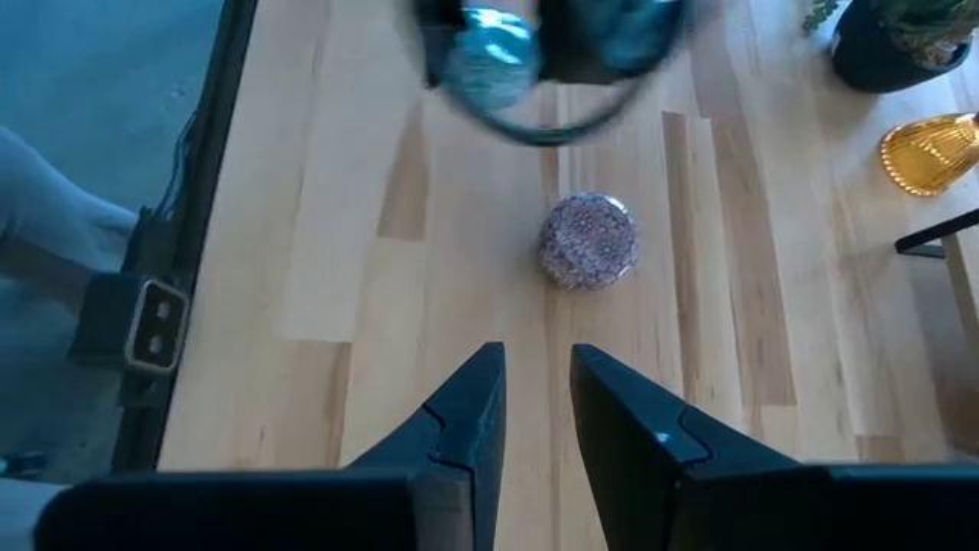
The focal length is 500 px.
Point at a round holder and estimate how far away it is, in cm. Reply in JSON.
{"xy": [589, 234], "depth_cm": 31.4}
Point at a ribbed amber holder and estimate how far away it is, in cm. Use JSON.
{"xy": [929, 147], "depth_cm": 41.5}
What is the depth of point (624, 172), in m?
0.379
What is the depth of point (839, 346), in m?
0.373
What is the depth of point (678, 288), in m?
0.360
